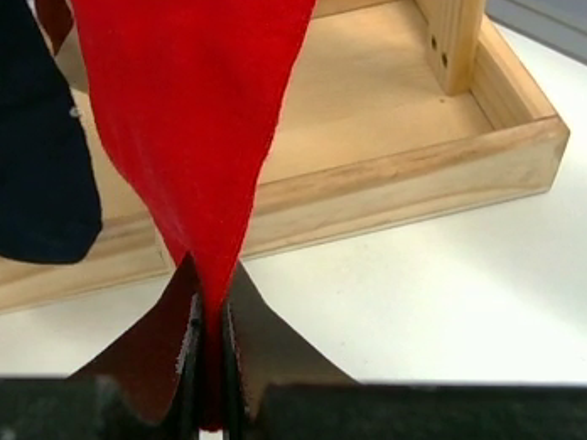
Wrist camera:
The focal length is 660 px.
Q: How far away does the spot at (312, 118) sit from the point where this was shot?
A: 48.2 cm
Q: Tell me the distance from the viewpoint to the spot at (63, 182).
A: 28.3 cm
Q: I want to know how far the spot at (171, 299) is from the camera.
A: 11.4 cm
